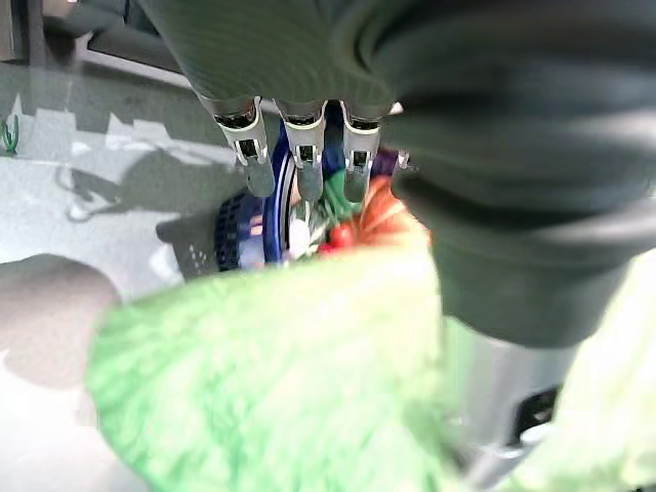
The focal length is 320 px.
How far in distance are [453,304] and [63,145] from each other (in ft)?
2.364

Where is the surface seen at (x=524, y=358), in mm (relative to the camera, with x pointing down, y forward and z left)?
(22, 75, -44)

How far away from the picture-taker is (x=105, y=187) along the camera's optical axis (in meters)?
0.594

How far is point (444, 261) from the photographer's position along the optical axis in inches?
2.87

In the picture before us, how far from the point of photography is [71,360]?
0.564 metres

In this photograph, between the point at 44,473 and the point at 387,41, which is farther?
the point at 44,473

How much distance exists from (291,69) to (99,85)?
70.2cm

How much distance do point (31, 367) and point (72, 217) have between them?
25.8 cm

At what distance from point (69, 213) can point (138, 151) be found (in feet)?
0.549

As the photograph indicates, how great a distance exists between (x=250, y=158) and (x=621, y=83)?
0.146 metres

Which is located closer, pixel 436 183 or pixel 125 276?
pixel 436 183

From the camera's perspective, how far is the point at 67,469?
55.7cm

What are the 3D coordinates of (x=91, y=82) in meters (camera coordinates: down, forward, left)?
(-0.320, 0.564, 0.426)

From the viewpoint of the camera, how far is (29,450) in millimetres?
525

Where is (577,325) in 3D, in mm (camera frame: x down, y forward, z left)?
(13, 70, -53)

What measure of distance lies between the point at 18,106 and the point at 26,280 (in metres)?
0.282

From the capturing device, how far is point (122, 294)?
0.617 meters

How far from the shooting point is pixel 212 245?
0.710 metres

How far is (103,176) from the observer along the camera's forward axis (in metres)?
0.593

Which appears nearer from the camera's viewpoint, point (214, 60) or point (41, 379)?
point (214, 60)

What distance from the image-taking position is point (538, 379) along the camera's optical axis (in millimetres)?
75
